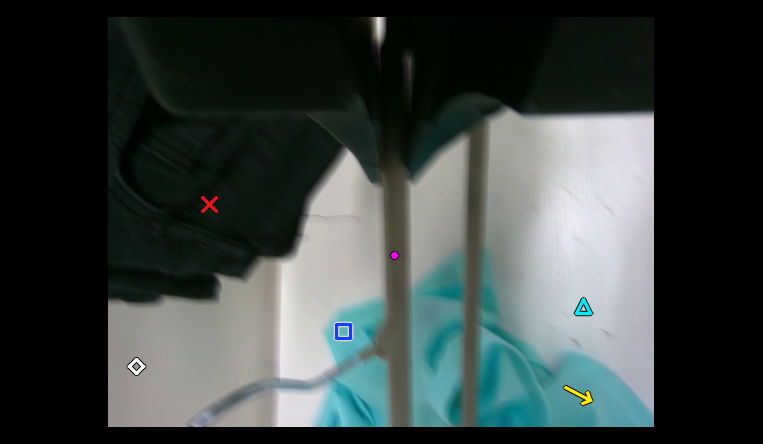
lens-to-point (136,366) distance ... 49.4 cm
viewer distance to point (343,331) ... 48.1 cm
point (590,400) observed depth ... 27.0 cm
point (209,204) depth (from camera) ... 19.0 cm
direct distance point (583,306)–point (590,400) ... 7.8 cm
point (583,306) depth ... 30.6 cm
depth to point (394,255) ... 12.6 cm
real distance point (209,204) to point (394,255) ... 12.2 cm
